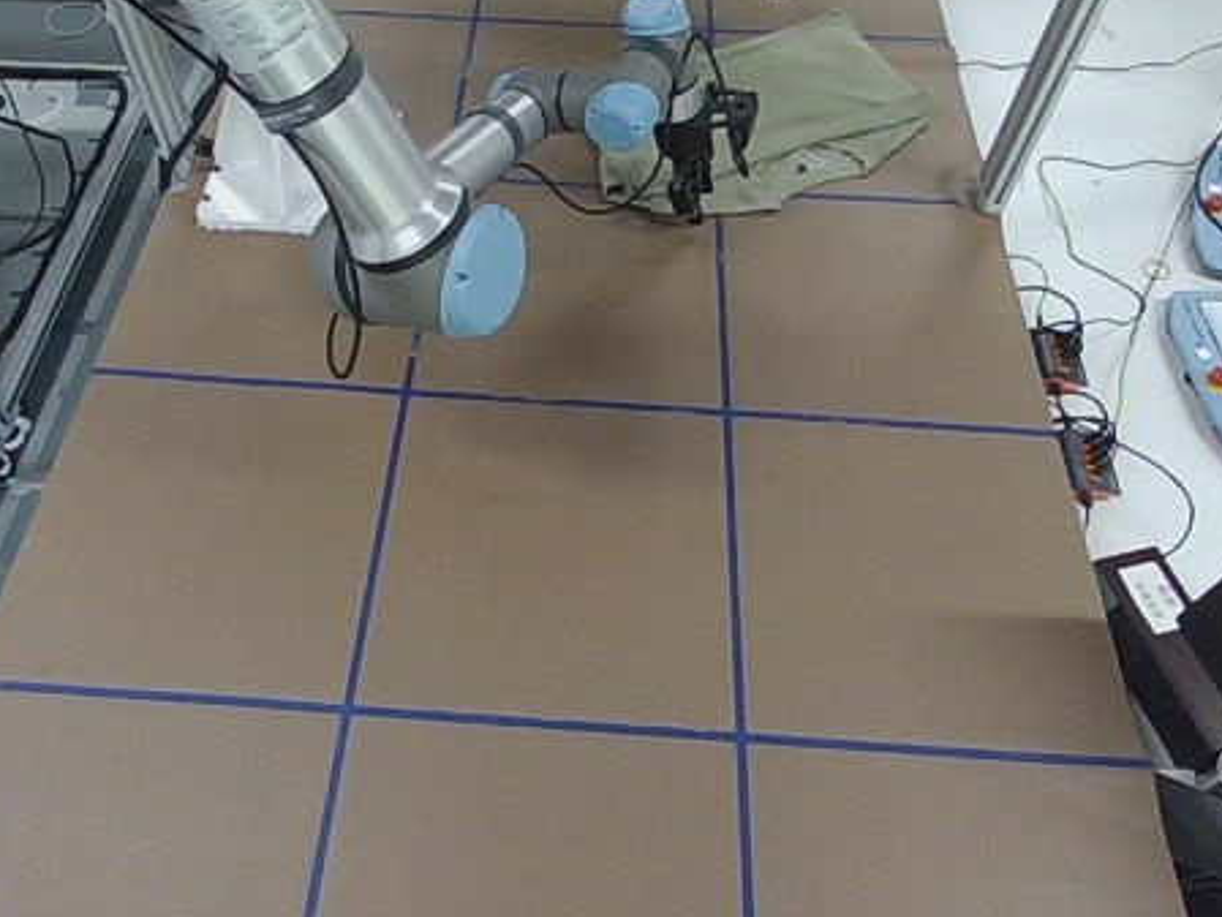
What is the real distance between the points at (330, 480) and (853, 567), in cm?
60.6
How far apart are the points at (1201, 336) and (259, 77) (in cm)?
133.0
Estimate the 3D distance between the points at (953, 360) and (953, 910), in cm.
66.5
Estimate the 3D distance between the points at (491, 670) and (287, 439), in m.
0.387
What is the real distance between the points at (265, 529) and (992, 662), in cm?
80.5
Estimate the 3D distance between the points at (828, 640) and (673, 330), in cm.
45.1
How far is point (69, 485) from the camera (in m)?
1.176
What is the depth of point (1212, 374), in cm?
136.1
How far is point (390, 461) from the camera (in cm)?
119.7
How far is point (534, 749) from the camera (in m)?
1.002
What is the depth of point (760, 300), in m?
1.350
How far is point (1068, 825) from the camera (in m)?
0.962
